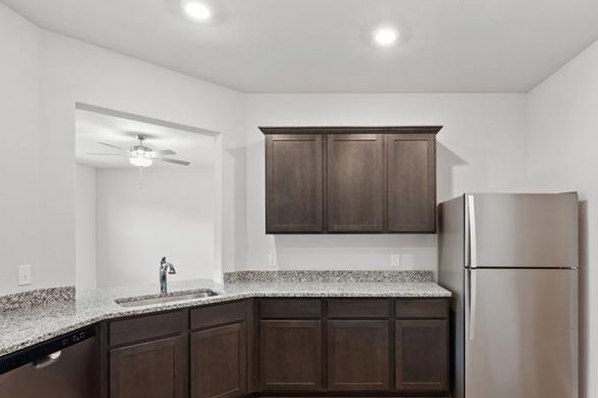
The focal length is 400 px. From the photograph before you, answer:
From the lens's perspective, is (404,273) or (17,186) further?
(404,273)

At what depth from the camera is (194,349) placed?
2.85 meters

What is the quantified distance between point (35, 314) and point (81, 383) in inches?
20.4

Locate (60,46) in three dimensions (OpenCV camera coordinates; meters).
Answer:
(-1.62, -1.03, 3.06)

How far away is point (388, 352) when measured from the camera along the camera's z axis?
10.2ft

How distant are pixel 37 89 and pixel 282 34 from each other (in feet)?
5.47

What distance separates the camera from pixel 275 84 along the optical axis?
3.87 metres

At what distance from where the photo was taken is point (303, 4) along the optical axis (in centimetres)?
255

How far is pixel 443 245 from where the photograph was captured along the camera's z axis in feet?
11.4

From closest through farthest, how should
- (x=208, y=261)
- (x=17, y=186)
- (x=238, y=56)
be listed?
(x=17, y=186), (x=238, y=56), (x=208, y=261)

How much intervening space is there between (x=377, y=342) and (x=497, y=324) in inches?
36.7

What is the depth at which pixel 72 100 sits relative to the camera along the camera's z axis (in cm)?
306

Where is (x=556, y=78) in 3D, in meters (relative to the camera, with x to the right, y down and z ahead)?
(2.22, -1.03, 3.36)

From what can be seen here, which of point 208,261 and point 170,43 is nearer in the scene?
point 170,43

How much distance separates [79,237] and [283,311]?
18.9 feet

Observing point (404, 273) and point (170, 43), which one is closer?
point (170, 43)

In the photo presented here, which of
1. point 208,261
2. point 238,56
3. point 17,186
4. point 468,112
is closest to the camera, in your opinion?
point 17,186

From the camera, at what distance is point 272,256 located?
155 inches

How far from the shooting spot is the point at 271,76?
3.68 m

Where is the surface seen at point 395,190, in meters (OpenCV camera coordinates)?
(0.89, -0.06, 3.59)

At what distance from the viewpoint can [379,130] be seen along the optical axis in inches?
143

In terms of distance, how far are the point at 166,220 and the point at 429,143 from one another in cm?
570

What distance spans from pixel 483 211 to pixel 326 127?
1.55 m
